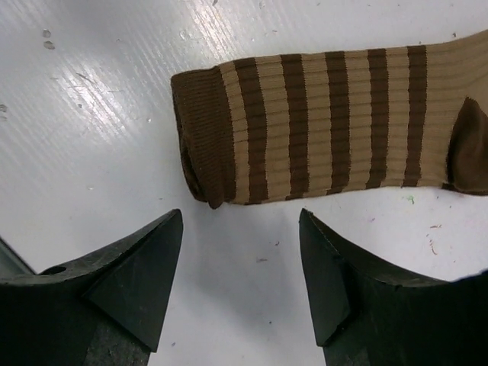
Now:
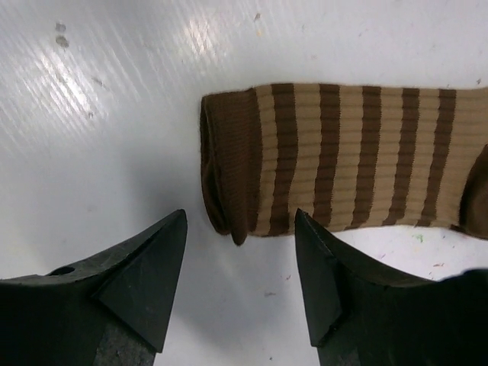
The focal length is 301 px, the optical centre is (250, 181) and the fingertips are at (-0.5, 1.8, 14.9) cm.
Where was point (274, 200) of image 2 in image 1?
[250, 169]
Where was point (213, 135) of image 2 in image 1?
[180, 110]
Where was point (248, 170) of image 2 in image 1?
[220, 141]
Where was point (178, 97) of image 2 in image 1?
[152, 81]
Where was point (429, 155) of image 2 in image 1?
[405, 113]
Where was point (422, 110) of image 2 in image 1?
[392, 69]
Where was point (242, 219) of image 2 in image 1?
[218, 187]
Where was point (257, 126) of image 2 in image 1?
[224, 101]
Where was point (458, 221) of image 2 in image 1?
[447, 178]
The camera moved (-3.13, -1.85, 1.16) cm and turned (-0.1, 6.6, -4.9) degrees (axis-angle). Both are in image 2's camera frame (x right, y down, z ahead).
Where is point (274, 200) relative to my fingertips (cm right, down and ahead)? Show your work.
Same point in image 1: (250, 169)
Lens distortion: small
With the camera's turn undone = (250, 169) rotated by (0.1, -6.6, 4.9) degrees = (216, 167)
Shift in x = 216 - 274 = -58 px
Pixels from centre = 216 - 250 = -34 px
Depth = (focal length · move right - pixels from centre · move ahead) / shift = (301 · (-3.13) - (-34) · 1.16) / (-58) = (-942.13 - (-39.44)) / (-58) = -902.69 / (-58) = 15.6 cm
Right of the camera = (x - centre x) · depth / focal length = (274 - 250) · 15.6 / 301 = 1.2 cm
Down from the camera = (y - centre y) · depth / focal length = (200 - 181) · 15.6 / 301 = 1.0 cm
From the fingertips = (right, down, depth) - fingertips = (1.2, 1.0, 15.6) - (-0.5, 1.8, 14.9) = (1.7, -0.8, 0.7) cm
Would the fingertips close on that exact spot? maybe
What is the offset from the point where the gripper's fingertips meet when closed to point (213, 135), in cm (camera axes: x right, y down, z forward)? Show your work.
Same point in image 1: (180, 110)
Lens distortion: small
With the camera's turn undone = (180, 110) rotated by (0.1, -6.6, 4.9) degrees = (149, 100)
Shift in x = 149 - 213 = -64 px
Pixels from centre = 149 - 250 = -101 px
Depth = (focal length · move right - pixels from centre · move ahead) / shift = (301 · (-3.13) - (-101) · 1.16) / (-64) = (-942.13 - (-117.16)) / (-64) = -824.97 / (-64) = 12.9 cm
Right of the camera = (x - centre x) · depth / focal length = (213 - 250) · 12.9 / 301 = -1.6 cm
Down from the camera = (y - centre y) · depth / focal length = (135 - 181) · 12.9 / 301 = -2.0 cm
From the fingertips = (right, down, depth) - fingertips = (-1.6, -2.0, 12.9) - (-0.5, 1.8, 14.9) = (-1.1, -3.8, -2.0) cm
Would the fingertips close on that exact spot? no
